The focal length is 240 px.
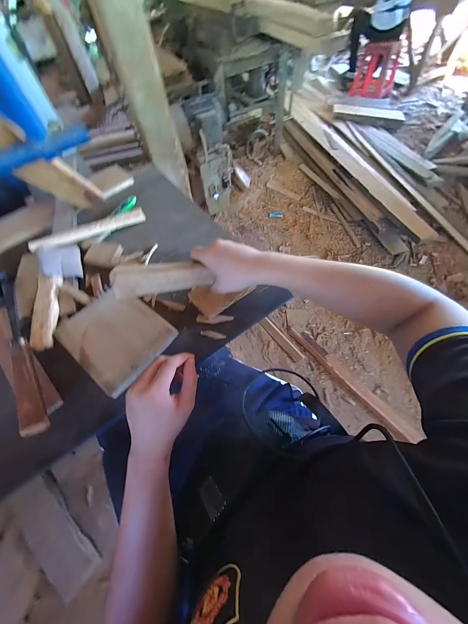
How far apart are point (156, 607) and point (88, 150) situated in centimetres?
208.0

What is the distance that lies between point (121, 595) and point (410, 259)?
1727 mm

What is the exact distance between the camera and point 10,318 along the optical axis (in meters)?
0.443

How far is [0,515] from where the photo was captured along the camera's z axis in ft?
2.840

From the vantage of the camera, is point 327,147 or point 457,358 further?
point 327,147

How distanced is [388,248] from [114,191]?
1467mm

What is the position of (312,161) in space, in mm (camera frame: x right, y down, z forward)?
(555, -1064, 1713)

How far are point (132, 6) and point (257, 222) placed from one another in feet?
3.506

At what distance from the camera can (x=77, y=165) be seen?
0.715 m

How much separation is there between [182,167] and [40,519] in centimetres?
154.3

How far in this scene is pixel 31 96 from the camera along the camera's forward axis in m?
0.629

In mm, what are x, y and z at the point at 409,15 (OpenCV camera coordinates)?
(1220, -2064, 1690)

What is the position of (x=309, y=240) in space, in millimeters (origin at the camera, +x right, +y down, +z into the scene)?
(478, -457, 1540)

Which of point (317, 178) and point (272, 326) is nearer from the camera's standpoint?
point (272, 326)

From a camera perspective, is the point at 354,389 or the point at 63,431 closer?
the point at 63,431

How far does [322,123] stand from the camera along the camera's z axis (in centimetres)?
184.6

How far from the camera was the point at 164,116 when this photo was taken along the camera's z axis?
1009 millimetres

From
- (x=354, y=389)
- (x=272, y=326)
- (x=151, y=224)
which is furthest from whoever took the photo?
(x=272, y=326)

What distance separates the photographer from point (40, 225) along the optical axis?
0.645 metres

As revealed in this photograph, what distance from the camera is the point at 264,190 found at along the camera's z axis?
171.8 centimetres

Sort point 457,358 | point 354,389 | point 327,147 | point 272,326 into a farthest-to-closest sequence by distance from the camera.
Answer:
point 327,147 > point 272,326 > point 354,389 > point 457,358

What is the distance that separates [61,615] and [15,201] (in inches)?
50.81

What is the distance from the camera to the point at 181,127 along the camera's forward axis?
125.5 centimetres
